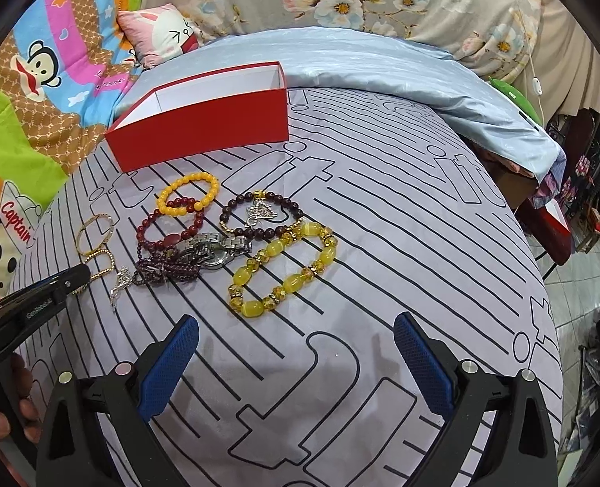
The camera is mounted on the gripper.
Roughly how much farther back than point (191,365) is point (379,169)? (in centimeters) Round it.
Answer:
10 centimeters
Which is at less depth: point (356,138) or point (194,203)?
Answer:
Point (194,203)
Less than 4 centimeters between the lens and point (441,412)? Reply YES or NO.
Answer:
NO
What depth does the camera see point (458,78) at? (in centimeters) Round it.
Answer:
52 centimeters
